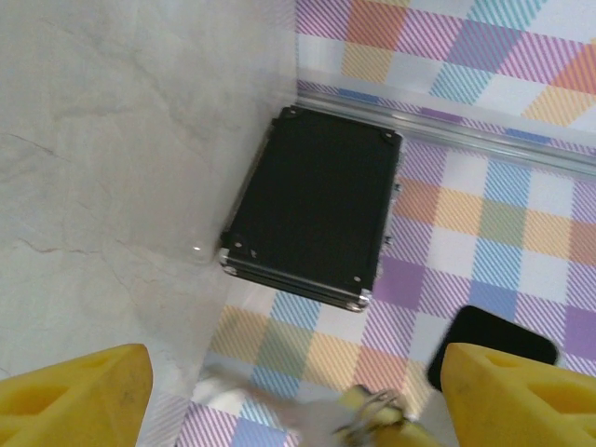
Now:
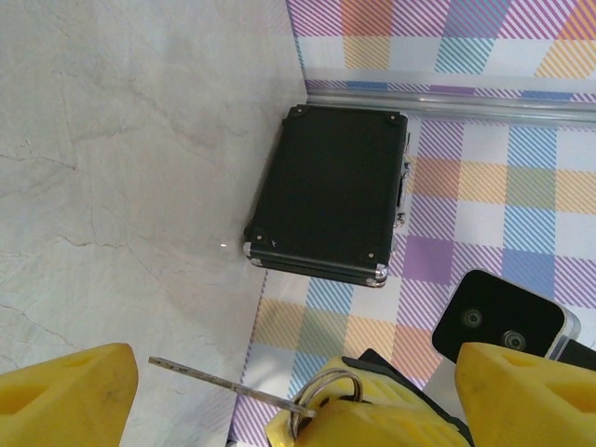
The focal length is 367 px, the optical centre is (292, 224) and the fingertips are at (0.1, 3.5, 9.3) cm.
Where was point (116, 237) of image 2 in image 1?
[90, 242]
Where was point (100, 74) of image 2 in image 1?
[101, 34]
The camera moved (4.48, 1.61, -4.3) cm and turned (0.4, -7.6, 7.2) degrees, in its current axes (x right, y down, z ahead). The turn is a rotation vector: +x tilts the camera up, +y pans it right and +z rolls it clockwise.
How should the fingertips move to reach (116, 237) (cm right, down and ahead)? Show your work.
Same point in image 1: (90, 242)
Lens distortion: small
Corrected for the turn = (90, 242) rotated by (-0.4, 7.6, -7.2) degrees = (153, 264)
Disparity in x = 153 - 116 = 37 px
Pixels from centre = 153 - 292 = -139 px
Depth = (focal length × move right - pixels from centre × move ahead) / disparity = (367 × 4.48 - (-139) × (-4.3)) / 37 = (1644.16 - 597.7) / 37 = 1046.46 / 37 = 28.3 cm
Right of the camera = (x - centre x) × depth / focal length = (116 - 292) × 28.3 / 367 = -13.6 cm
Down from the camera = (y - centre y) × depth / focal length = (237 - 224) × 28.3 / 367 = 1.0 cm
From the fingertips = (right, down, depth) - fingertips = (-13.6, 1.0, 28.3) - (0.1, 3.5, 9.3) = (-13.7, -2.5, 19.0) cm
If I closed now, would that point be between the fingertips? no
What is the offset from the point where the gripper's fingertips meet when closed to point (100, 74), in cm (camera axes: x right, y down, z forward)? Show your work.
Same point in image 1: (101, 34)
Lens distortion: small
Corrected for the turn = (101, 34) rotated by (-0.4, 7.6, -7.2) degrees = (139, 69)
Disparity in x = 139 - 100 = 39 px
Pixels from centre = 139 - 292 = -153 px
Depth = (focal length × move right - pixels from centre × move ahead) / disparity = (367 × 4.48 - (-153) × (-4.3)) / 39 = (1644.16 - 657.9) / 39 = 986.26 / 39 = 25.3 cm
Right of the camera ≈ -13.5 cm
Down from the camera ≈ -10.5 cm
From the fingertips = (right, down, depth) - fingertips = (-13.5, -10.5, 25.3) - (0.1, 3.5, 9.3) = (-13.6, -14.0, 16.0) cm
If I closed now, would that point be between the fingertips? no
